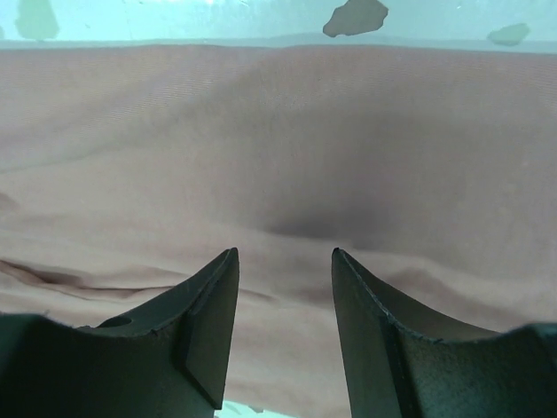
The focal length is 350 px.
[request] Compute the depth of the spot at [245, 386] in camera coordinates. In cm, please. Digits only.
[reply] 24.5
[request] Compute the depth of the spot at [446, 125] in camera coordinates. In cm, please. Digits only.
[reply] 12.5
[request] Compute the depth of the spot at [196, 119] in camera coordinates. In cm, please. Digits only.
[reply] 15.2
[request] Compute the depth of the spot at [386, 185] in camera coordinates. In cm, please. Digits only.
[reply] 14.2
[request] Compute the depth of the spot at [387, 388] in camera coordinates. In cm, please. Digits only.
[reply] 6.7
[request] Compute the depth of the spot at [450, 113] in camera coordinates. In cm, please. Digits only.
[reply] 12.2
[request] How far into the scene is the spot at [25, 49], counting from the camera? In cm, please. Digits only.
[reply] 15.8
[request] Distance between the spot at [446, 125] and the spot at [450, 113] please
In cm, please. Digits only.
[reply] 0.5
